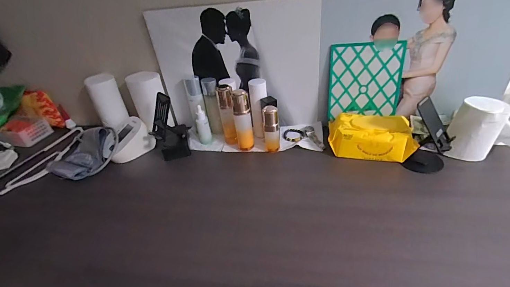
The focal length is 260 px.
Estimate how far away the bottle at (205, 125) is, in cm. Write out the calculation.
Endpoints: (197, 105), (207, 144)
Actual size ≈ 11.2 cm
Size in pixels = sqrt((207 - 197)^2 + (144 - 105)^2) = 40 px
Distance = focal length * actual size / size in pixels = 260 * 11.2 / 40 = 72.8 cm
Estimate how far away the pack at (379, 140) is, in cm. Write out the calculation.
Endpoints: (328, 139), (419, 145)
Actual size ≈ 22.3 cm
Size in pixels = sqrt((419 - 328)^2 + (145 - 139)^2) = 91 px
Distance = focal length * actual size / size in pixels = 260 * 22.3 / 91 = 63.7 cm
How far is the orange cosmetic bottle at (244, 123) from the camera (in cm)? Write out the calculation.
Endpoints: (238, 89), (247, 150)
Actual size ≈ 15.7 cm
Size in pixels = sqrt((247 - 238)^2 + (150 - 89)^2) = 62 px
Distance = focal length * actual size / size in pixels = 260 * 15.7 / 62 = 65.8 cm
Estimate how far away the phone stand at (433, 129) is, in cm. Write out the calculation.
Endpoints: (430, 97), (411, 171)
Actual size ≈ 16.4 cm
Size in pixels = sqrt((430 - 411)^2 + (171 - 97)^2) = 76 px
Distance = focal length * actual size / size in pixels = 260 * 16.4 / 76 = 56.1 cm
